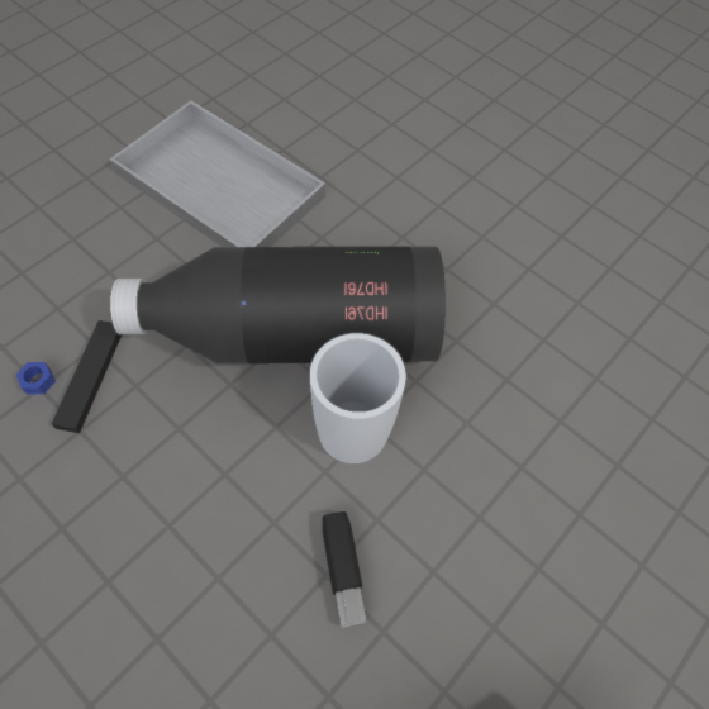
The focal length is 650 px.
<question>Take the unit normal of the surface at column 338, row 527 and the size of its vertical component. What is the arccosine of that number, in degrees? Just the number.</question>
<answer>3</answer>
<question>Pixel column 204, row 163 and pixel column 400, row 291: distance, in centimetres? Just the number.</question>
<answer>19.9</answer>
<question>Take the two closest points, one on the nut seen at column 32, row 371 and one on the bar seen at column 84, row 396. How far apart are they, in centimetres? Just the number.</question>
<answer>1.1</answer>
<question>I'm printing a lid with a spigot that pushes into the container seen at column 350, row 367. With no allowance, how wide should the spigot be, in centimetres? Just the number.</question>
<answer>3.8</answer>
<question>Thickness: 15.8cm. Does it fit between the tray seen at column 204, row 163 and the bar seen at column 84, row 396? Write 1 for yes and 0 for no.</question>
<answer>0</answer>
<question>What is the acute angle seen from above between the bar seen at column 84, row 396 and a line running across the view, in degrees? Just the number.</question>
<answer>79</answer>
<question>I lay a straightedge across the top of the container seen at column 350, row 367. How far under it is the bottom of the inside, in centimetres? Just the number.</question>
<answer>6.3</answer>
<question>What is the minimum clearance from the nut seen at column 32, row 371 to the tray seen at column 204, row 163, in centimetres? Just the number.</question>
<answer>12.4</answer>
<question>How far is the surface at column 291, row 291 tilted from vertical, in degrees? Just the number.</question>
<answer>69</answer>
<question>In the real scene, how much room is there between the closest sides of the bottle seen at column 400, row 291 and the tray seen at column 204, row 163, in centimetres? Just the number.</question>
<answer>2.3</answer>
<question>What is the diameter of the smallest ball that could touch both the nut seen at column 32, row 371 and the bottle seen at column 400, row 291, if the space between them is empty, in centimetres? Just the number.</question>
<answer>4.5</answer>
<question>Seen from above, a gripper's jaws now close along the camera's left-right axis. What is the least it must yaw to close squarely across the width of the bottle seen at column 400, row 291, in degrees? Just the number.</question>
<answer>85</answer>
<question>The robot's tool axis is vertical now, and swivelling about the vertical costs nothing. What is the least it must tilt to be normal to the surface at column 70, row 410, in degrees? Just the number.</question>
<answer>0</answer>
